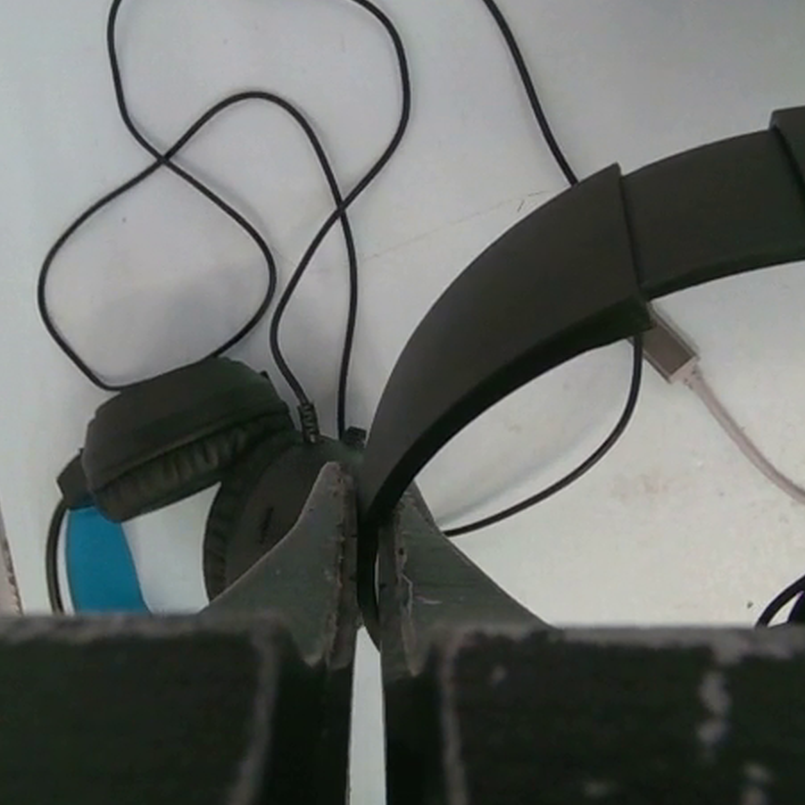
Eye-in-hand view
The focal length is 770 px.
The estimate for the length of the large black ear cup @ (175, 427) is 0.09 m.
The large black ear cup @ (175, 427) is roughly 0.05 m across.
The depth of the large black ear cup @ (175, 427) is 0.33 m.
